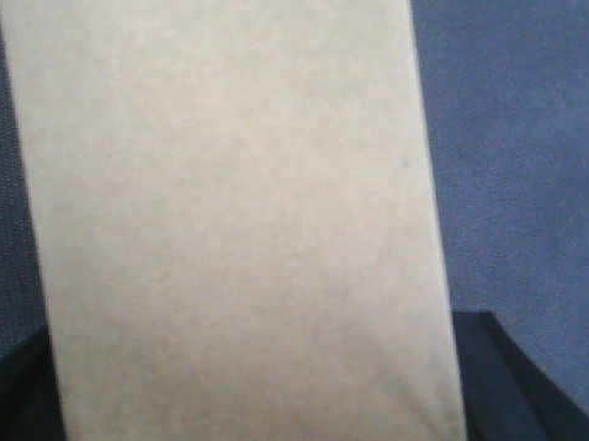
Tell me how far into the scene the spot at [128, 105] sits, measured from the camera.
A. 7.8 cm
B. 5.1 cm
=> A
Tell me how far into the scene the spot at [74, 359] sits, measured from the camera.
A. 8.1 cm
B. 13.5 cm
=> A
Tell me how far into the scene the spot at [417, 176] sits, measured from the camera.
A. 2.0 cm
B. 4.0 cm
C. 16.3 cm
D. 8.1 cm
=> D
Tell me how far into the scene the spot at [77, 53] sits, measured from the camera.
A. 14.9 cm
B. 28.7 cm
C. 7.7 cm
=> C
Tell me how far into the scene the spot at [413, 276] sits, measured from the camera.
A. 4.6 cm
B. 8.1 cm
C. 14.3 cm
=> B
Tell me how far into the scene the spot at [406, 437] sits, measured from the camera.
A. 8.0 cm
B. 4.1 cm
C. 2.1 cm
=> A
